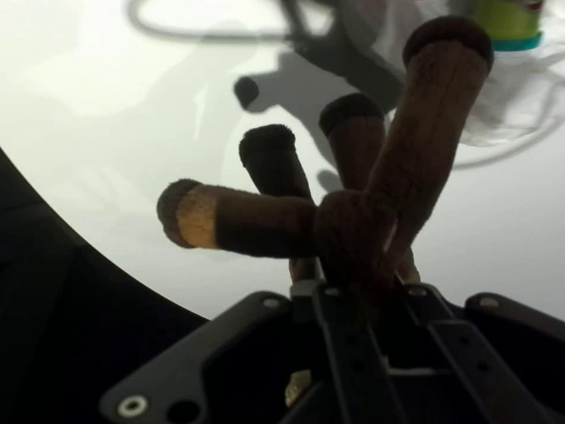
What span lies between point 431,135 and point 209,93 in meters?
0.253

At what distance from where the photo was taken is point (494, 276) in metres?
0.558

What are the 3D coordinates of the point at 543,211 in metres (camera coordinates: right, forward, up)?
(0.281, 0.474, 0.001)

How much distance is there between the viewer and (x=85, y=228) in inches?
17.62

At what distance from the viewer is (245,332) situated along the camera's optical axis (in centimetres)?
10.6

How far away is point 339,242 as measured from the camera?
0.420ft

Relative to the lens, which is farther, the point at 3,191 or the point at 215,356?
the point at 3,191

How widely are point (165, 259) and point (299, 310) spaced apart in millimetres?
388

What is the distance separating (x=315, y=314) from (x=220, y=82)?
0.874 feet

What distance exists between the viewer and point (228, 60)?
332 millimetres

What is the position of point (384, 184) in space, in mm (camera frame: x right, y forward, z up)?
(31, 132, 8)

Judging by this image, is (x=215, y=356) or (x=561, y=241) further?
(x=561, y=241)

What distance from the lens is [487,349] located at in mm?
96

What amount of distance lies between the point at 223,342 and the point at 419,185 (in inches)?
2.86

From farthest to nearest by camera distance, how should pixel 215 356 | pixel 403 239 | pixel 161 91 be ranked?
pixel 161 91 → pixel 403 239 → pixel 215 356

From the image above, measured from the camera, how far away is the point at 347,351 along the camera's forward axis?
9.4 centimetres

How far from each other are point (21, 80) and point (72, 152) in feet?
0.234

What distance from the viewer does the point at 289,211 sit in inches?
5.52

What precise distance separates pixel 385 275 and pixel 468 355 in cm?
4.5

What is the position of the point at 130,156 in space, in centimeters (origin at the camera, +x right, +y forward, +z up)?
(-13.8, 38.9, 5.0)

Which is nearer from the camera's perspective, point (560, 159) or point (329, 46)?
point (329, 46)

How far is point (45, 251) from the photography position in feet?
4.403

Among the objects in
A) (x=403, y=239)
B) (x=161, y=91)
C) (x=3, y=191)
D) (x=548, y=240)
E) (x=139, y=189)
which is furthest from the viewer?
(x=3, y=191)
